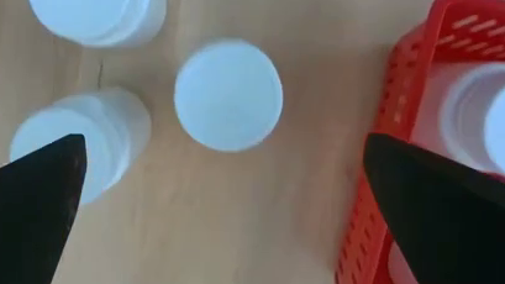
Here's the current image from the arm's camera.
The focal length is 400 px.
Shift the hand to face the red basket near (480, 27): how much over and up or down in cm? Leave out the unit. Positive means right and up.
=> (10.0, 2.2)
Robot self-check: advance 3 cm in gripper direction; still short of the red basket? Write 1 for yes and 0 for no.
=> 1
